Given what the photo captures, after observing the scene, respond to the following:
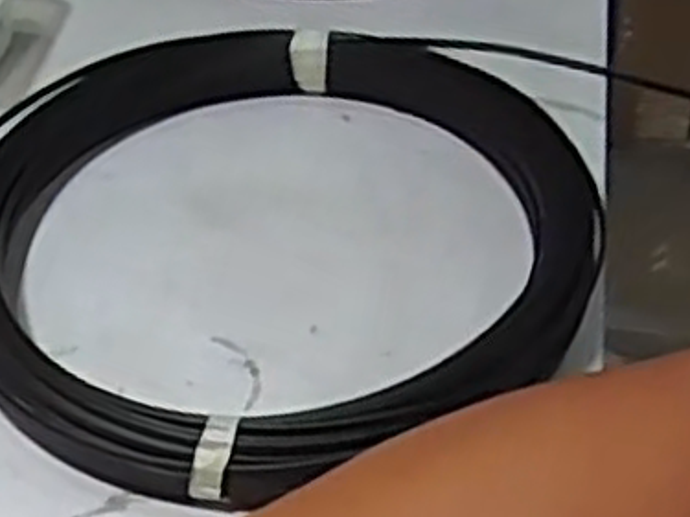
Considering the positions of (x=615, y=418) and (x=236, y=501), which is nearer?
(x=615, y=418)

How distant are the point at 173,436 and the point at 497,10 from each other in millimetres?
405

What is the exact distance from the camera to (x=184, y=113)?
624 mm

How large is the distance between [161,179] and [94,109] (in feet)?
0.20

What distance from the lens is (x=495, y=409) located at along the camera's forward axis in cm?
40.0

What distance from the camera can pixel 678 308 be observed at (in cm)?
156.0

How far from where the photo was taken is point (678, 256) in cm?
157.7

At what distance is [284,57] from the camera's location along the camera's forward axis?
62.3cm

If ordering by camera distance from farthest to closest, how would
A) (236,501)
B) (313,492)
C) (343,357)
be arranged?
(343,357) > (236,501) > (313,492)

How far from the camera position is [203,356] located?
0.51m

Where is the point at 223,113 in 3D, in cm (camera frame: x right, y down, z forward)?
(-6.4, -7.7, 62.8)

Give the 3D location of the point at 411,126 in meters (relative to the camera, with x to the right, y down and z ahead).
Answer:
(0.033, -0.068, 0.618)

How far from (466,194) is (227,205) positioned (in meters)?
0.12

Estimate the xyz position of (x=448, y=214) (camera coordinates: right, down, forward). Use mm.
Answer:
(48, -21, 572)

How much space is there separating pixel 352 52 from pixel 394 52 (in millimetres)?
22

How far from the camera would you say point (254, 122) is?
0.62 m

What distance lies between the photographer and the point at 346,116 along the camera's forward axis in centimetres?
62.7

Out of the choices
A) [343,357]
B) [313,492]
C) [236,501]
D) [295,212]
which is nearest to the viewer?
[313,492]

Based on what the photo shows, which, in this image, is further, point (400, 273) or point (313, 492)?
point (400, 273)

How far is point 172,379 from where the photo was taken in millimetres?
498

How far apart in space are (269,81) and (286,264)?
5.17 inches

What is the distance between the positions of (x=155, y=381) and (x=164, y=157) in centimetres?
14.8
